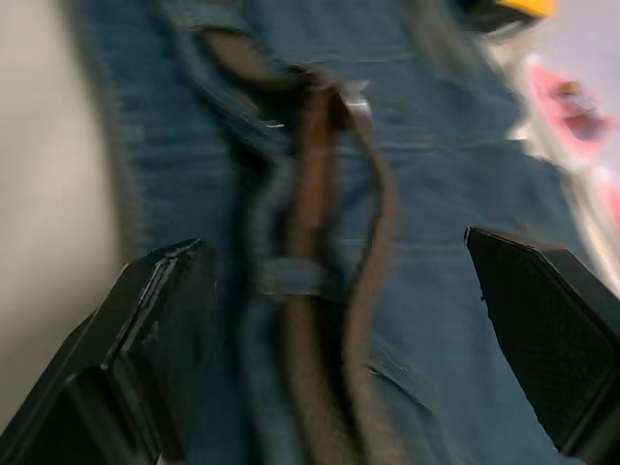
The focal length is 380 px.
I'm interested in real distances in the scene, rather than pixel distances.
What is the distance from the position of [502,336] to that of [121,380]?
0.258ft

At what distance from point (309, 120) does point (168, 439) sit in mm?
126

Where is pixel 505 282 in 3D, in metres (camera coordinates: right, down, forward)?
(0.043, 0.012, 0.084)

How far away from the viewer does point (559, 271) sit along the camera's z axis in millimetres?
68

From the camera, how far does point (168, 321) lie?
0.066 meters

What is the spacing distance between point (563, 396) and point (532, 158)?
1.167 ft

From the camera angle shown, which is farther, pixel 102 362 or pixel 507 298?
pixel 507 298

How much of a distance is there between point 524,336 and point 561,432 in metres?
0.018

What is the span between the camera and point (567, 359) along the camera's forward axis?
6.6cm

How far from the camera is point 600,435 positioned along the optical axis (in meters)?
0.061

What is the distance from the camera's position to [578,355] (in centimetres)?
6.3

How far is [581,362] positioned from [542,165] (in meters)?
0.367

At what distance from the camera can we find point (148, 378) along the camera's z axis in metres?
0.061

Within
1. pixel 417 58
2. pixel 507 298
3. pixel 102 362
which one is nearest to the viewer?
pixel 102 362

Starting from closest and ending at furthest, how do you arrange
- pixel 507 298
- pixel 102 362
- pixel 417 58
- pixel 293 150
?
pixel 102 362, pixel 507 298, pixel 293 150, pixel 417 58

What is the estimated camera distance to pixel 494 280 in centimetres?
8.8

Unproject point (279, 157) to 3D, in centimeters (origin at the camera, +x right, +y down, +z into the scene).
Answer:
(-1.3, -2.9, 15.6)

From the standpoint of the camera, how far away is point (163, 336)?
0.064 meters

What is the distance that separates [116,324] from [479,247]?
0.082 m

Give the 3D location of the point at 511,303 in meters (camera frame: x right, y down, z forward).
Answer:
(0.044, 0.016, 0.082)

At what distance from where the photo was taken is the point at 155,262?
0.251 feet

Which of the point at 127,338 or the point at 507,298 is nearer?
the point at 127,338
